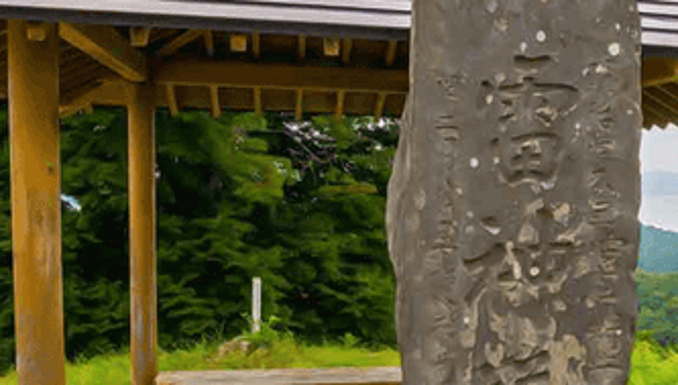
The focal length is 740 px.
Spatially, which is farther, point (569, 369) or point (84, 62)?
point (84, 62)

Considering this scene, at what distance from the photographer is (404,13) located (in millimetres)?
3534

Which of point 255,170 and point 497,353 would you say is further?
point 255,170

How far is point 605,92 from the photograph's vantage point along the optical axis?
2463 mm

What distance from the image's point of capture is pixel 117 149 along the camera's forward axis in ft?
30.5

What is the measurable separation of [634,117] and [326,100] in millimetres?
4114

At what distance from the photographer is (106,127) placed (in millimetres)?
9630

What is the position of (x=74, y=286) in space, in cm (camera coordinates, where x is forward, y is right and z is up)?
(933, -333, -118)

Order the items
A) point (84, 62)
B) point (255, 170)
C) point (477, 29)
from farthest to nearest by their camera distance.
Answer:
point (255, 170)
point (84, 62)
point (477, 29)

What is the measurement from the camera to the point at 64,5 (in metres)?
3.09

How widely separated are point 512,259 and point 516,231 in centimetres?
9

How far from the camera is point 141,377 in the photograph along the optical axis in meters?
5.46

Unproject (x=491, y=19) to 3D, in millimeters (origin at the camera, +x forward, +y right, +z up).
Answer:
(2376, 488, 551)

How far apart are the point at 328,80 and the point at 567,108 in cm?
297

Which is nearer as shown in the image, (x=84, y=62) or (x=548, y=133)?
(x=548, y=133)

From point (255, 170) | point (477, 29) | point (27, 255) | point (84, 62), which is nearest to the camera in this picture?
point (477, 29)

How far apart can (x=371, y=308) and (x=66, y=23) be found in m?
8.15

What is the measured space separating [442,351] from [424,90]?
32.9 inches

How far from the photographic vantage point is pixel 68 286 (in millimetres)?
9300

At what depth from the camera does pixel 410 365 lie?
94.0 inches

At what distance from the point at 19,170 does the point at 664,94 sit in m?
4.83

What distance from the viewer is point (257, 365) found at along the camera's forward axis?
7.24m

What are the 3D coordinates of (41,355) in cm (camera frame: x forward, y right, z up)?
(347, -139, -77)
